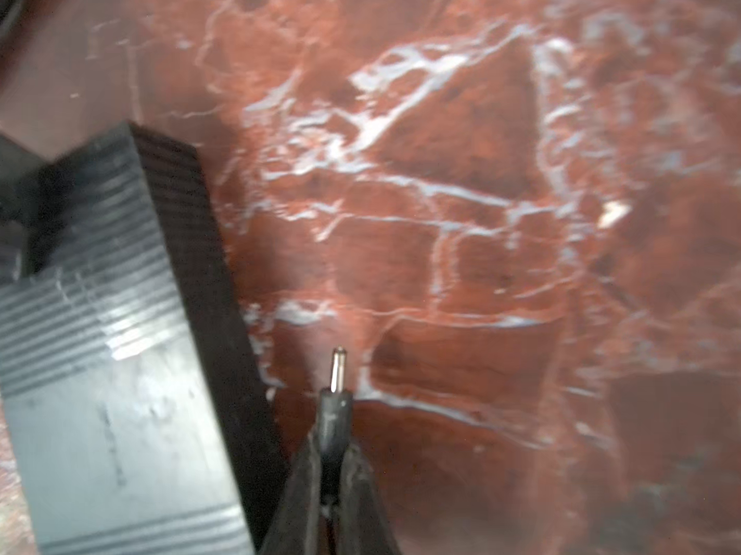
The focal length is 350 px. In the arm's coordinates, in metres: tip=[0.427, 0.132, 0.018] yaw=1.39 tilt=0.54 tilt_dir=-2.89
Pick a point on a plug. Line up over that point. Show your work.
Plug: at (335, 401)
Spot straight below the gripper: (328, 436)
Offset right in the image ≈ 0.007 m
Offset up in the image ≈ 0.018 m
Image right, in the arm's axes = (cos(yaw), sin(yaw)) = (cos(1.39), sin(1.39)) = (0.180, 0.984)
Image up, in the arm's axes = (-sin(yaw), cos(yaw)) = (-0.984, 0.180)
Move = offset right · image right + offset up · image up = 0.007 · (0.180, 0.984) + 0.018 · (-0.984, 0.180) = (-0.016, 0.010) m
New position = tip + move = (0.427, 0.132) + (-0.016, 0.010) = (0.411, 0.142) m
Length of the move = √((-0.016)² + 0.010²) = 0.019 m
Lined up before the move (within 0.02 m)? 0.019 < 0.02, so yes
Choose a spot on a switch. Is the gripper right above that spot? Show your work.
Switch: at (119, 369)
Spot straight below the gripper: (328, 436)
Offset right in the image ≈ -0.046 m
Offset up in the image ≈ 0.023 m
Image right, in the arm's axes = (cos(yaw), sin(yaw)) = (cos(1.39), sin(1.39)) = (0.180, 0.984)
Image up, in the arm's axes = (-sin(yaw), cos(yaw)) = (-0.984, 0.180)
Move = offset right · image right + offset up · image up = -0.046 · (0.180, 0.984) + 0.023 · (-0.984, 0.180) = (-0.031, -0.041) m
New position = tip + move = (0.427, 0.132) + (-0.031, -0.041) = (0.396, 0.091) m
Length of the move = √((-0.031)² + (-0.041)²) = 0.051 m
Lined up (within 0.02 m)? 0.051 ≥ 0.02, so no
